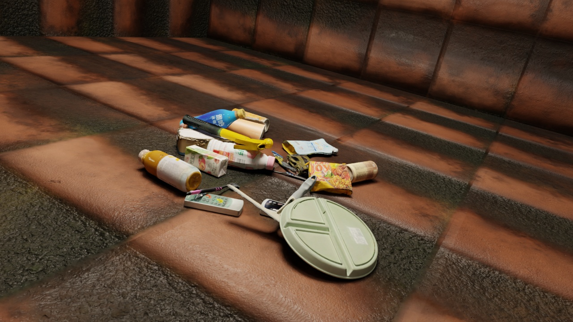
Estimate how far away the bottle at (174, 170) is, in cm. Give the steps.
Edges: (138, 154), (199, 184)
Actual size ≈ 17.2 cm
Size in the image = √((199 − 138)² + (184 − 154)²) = 68 px
Focal length ≈ 410 px
Depth = focal length × actual size / size in the image = 410 × 17.2 / 68 = 103.7 cm
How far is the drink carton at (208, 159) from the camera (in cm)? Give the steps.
Edges: (184, 153), (226, 169)
Actual size ≈ 12.5 cm
Size in the image = √((226 − 184)² + (169 − 153)²) = 45 px
Depth = focal length × actual size / size in the image = 410 × 12.5 / 45 = 113.9 cm
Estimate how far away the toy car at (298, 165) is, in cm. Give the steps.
Edges: (286, 160), (310, 160)
Actual size ≈ 7.5 cm
Size in the image = 310 − 286 = 24 px
Depth = focal length × actual size / size in the image = 410 × 7.5 / 24 = 128.1 cm
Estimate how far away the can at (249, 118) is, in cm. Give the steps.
Edges: (233, 108), (268, 127)
Actual size ≈ 14.9 cm
Size in the image = √((268 − 233)² + (127 − 108)²) = 40 px
Depth = focal length × actual size / size in the image = 410 × 14.9 / 40 = 152.7 cm
